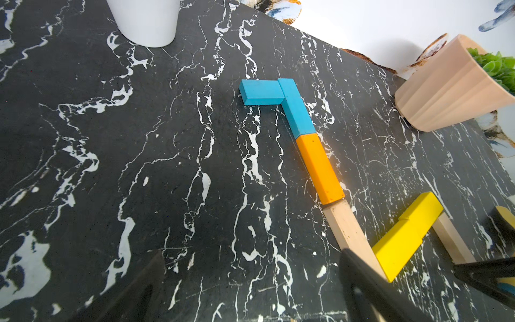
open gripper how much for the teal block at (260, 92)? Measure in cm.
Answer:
3.2
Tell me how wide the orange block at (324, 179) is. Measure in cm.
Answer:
3.0
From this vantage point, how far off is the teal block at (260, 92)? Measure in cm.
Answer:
24.1
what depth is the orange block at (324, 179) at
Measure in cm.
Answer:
22.1
